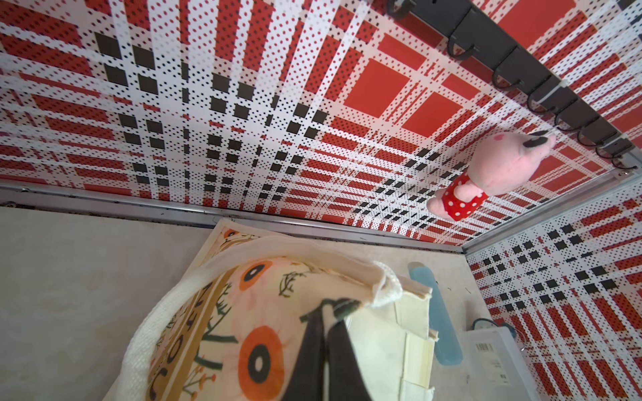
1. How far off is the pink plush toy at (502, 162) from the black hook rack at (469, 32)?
My estimate is 8.1 inches.
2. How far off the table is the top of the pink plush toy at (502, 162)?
It reaches 15.8 inches.
